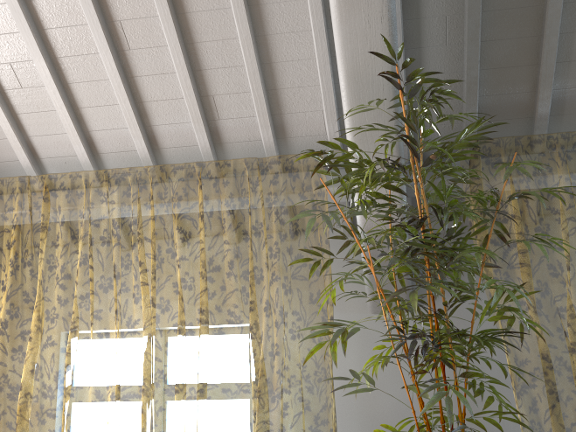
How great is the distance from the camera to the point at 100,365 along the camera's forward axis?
13.3m

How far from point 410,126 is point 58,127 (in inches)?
106

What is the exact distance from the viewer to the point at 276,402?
11.5m

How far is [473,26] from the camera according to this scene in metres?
4.34

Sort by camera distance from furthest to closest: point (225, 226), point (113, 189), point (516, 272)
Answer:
1. point (113, 189)
2. point (225, 226)
3. point (516, 272)

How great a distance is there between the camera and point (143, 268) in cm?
2011

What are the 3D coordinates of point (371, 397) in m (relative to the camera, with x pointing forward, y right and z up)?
(5.40, 0.57, -1.24)

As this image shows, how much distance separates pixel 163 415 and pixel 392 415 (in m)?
7.95

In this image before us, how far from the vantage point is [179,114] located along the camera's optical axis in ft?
16.4

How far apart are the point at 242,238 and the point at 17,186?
374 cm

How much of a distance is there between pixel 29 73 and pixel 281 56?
1.60 metres

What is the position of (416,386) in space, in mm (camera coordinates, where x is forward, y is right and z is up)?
(3375, 549, -728)

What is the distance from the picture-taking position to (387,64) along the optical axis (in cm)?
393

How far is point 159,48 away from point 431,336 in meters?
2.43

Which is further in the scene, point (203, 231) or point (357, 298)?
point (203, 231)

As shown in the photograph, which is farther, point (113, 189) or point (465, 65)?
point (113, 189)

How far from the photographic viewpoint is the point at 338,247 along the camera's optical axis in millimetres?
5718

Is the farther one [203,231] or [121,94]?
[203,231]

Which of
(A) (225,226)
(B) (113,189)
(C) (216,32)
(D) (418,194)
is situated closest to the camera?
(D) (418,194)

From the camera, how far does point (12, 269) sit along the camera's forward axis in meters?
14.1

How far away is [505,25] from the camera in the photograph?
441cm

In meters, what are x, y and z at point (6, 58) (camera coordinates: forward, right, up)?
(4.70, -1.74, 0.98)

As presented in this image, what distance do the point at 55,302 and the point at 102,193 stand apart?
1987 millimetres
